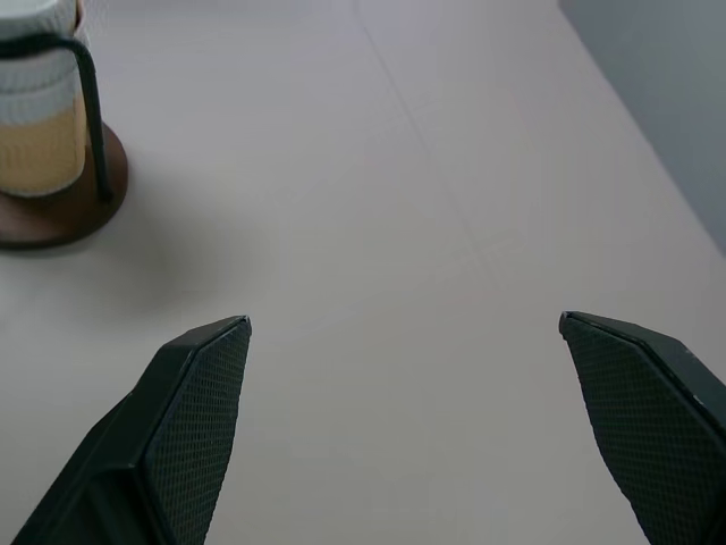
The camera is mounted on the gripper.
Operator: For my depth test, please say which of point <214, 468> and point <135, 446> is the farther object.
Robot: Point <214, 468>.
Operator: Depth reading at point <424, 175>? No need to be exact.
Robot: 39 cm.
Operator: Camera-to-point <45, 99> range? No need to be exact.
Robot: 21 cm.
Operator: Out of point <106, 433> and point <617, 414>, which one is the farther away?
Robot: Point <617, 414>.
